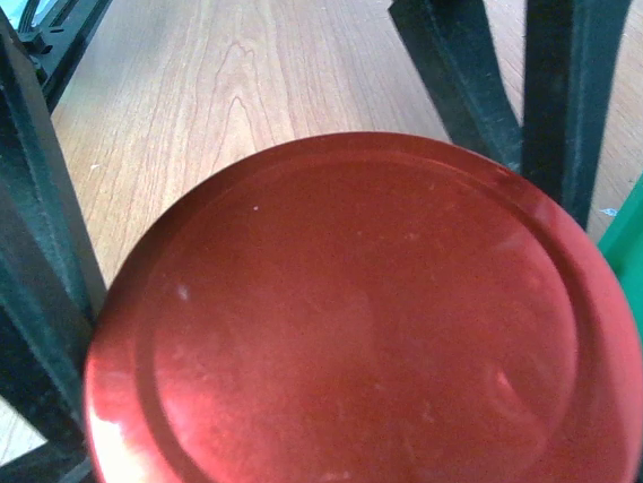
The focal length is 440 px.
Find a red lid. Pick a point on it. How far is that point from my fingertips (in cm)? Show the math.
Where the fingertips would meet: pixel (367, 387), depth: about 9.5 cm
Red lid: pixel (365, 316), depth: about 5.2 cm
Ahead = object depth - fingertip depth = 5.2 - 9.5 = -4.3 cm
Right of the fingertips: about -0.1 cm
Down from the fingertips: about -2.4 cm
Straight-line distance = sqrt(ahead^2 + right^2 + down^2) = sqrt((-4.3)^2 + (-0.1)^2 + (-2.4)^2) = 4.9 cm
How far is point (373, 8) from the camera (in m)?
0.41
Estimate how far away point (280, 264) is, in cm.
5.6
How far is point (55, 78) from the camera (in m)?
0.32
